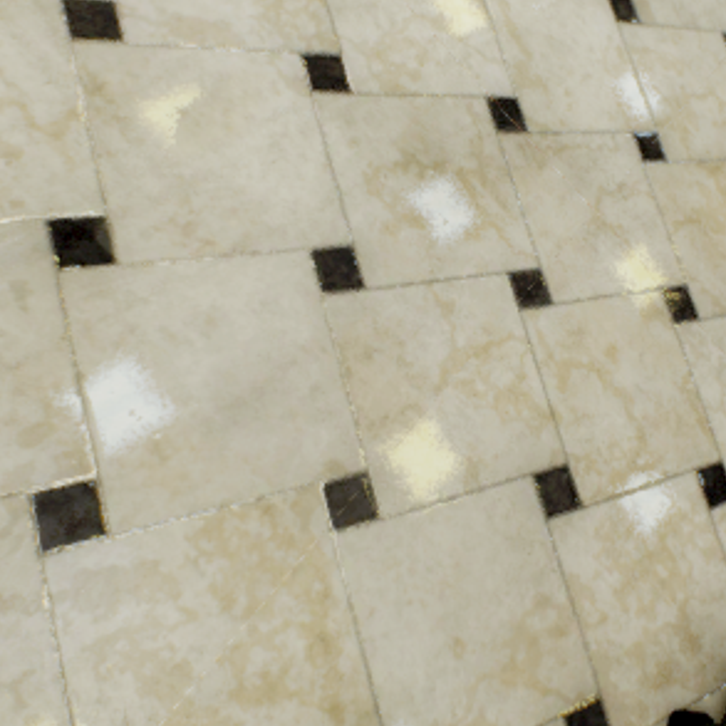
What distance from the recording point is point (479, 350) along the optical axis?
1.60 meters

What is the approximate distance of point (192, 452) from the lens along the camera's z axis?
1344 mm

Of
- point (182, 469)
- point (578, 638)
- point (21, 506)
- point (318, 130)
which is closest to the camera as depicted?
point (21, 506)

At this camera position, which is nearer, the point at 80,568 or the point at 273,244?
the point at 80,568

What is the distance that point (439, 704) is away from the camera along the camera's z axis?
53.8 inches

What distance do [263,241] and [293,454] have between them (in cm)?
40

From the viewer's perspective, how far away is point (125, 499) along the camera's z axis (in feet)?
4.23

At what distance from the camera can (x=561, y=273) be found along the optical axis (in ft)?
5.72

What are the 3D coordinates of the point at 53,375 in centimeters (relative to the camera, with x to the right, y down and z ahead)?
(-47, 2, 130)

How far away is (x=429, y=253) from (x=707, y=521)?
858 millimetres

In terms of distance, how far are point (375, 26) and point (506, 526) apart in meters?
1.12

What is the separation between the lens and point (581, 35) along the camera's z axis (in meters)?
2.00

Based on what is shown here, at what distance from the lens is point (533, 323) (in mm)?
1674

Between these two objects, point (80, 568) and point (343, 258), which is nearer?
point (80, 568)

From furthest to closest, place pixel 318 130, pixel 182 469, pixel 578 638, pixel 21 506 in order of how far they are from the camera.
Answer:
pixel 318 130
pixel 578 638
pixel 182 469
pixel 21 506

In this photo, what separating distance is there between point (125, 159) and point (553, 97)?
1.04 m

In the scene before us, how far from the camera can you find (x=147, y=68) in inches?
59.7

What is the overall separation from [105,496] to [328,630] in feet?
1.36

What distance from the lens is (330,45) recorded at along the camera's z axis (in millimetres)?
1686

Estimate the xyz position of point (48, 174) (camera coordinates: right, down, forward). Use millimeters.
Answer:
(-510, -317, 1392)

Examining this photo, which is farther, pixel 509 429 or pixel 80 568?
pixel 509 429

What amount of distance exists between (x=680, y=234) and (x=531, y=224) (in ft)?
1.52

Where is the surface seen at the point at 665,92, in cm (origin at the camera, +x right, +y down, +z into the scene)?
(84, -75, 207)
